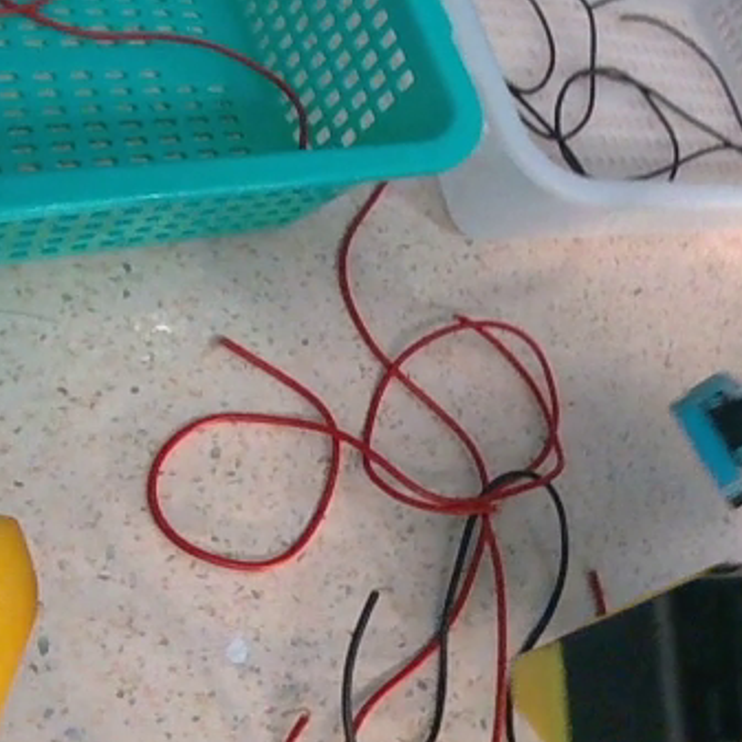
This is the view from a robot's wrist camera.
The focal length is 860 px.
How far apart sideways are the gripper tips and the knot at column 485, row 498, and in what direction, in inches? 0.5 right
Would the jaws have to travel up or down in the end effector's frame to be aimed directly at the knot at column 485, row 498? down
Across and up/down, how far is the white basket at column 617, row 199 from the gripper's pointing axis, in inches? 2.6 right and 2.5 down
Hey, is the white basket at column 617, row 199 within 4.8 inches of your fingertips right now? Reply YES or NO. NO.
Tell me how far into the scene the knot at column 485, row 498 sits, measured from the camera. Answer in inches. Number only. 14.0
